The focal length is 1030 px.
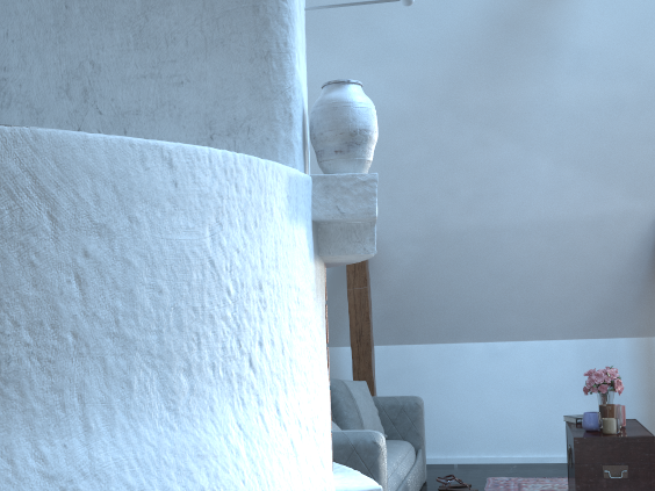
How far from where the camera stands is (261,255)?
2.56m

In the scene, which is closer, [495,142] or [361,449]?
[361,449]

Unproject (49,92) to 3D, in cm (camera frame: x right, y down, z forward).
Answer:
(-82, -45, 306)

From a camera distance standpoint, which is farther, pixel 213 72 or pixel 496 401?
pixel 496 401

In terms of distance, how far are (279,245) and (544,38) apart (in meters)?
4.33

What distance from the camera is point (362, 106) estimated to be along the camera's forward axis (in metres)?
3.01

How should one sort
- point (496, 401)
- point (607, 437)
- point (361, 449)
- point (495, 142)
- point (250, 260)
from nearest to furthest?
point (250, 260) → point (361, 449) → point (607, 437) → point (495, 142) → point (496, 401)

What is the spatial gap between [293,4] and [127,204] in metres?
1.06

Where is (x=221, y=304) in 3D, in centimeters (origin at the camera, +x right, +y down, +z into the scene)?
(-25, 14, 240)

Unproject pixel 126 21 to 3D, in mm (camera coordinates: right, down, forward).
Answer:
(-588, -652, 3033)

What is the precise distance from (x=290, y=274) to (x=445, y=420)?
5.64m

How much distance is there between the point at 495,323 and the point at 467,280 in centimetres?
48

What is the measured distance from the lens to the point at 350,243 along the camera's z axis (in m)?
3.06

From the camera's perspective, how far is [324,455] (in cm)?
284

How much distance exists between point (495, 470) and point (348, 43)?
10.9 ft

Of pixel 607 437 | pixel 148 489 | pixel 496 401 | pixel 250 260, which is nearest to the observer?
pixel 148 489

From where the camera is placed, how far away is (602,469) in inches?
218

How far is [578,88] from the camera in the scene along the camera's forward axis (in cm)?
670

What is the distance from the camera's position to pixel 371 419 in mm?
6887

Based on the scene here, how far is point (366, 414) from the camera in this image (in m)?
6.87

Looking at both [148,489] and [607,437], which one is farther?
[607,437]

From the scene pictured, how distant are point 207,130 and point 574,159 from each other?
4515 millimetres

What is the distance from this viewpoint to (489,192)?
23.8 ft
